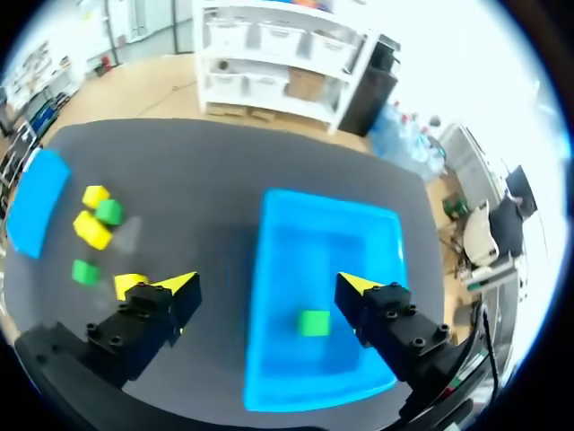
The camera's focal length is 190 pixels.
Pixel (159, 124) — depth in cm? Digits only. 31.5
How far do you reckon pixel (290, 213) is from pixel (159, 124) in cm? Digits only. 33.2
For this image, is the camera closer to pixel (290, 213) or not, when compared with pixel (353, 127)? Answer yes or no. Yes
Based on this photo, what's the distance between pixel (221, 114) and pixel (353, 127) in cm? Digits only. 113.4
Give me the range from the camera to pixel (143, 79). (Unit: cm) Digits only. 158.5
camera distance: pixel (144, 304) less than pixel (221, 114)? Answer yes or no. Yes
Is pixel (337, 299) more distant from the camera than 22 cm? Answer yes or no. No
